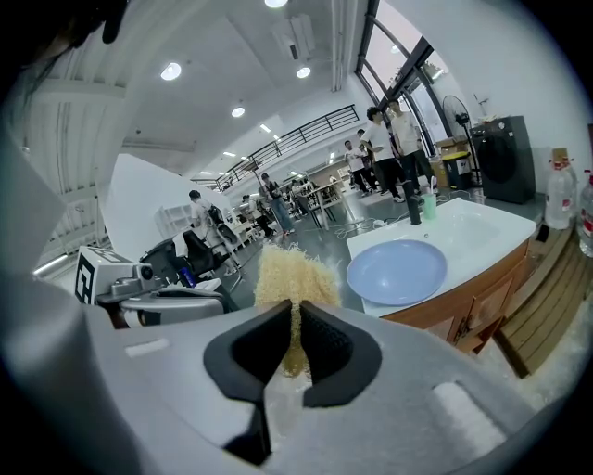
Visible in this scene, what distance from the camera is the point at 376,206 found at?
2438mm

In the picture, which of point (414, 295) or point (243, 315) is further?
point (414, 295)

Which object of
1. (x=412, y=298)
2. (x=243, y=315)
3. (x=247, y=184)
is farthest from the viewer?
(x=247, y=184)

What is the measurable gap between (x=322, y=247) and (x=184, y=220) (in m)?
3.332

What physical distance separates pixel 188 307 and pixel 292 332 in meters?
0.088

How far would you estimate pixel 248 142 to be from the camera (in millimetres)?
5204

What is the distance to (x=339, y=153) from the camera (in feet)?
16.806

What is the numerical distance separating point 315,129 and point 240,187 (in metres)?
3.939

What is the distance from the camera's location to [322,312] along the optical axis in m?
0.082

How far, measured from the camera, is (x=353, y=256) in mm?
495

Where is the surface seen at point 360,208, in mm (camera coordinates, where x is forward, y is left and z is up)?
(2745, -1336, 508)

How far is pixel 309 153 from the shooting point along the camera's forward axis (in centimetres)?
520.7

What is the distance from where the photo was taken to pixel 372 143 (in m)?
1.985

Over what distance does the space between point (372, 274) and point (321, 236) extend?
2.015 m

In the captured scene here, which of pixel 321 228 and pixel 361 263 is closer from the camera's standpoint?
pixel 361 263

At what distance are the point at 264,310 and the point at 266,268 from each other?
0.129 feet

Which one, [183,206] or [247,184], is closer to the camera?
[183,206]

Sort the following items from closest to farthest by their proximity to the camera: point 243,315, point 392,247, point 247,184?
1. point 243,315
2. point 392,247
3. point 247,184

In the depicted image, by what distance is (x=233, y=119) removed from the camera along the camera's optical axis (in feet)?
13.374

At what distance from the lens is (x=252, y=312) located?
77 millimetres

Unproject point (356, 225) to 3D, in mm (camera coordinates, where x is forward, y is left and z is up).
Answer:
(2055, -915, 104)

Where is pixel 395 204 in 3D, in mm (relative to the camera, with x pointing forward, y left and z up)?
(2103, -1696, 484)

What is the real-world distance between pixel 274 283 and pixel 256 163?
6599 millimetres
